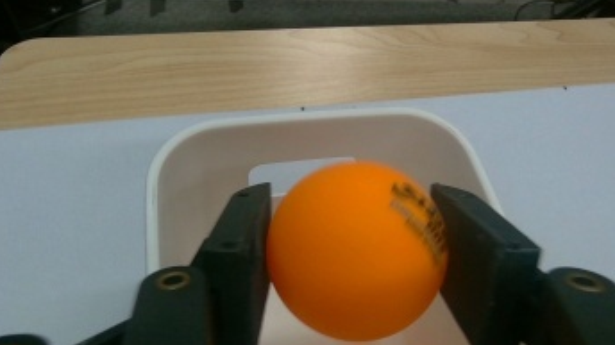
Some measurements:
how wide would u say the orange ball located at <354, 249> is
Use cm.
The orange ball located at <354, 249>: about 4.1 centimeters.
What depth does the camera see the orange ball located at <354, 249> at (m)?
Roughly 0.080 meters.
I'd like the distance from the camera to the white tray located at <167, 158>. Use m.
The camera is 0.109 meters from the white tray located at <167, 158>.
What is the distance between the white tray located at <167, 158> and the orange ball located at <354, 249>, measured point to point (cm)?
Straight line: 6.2 centimeters.
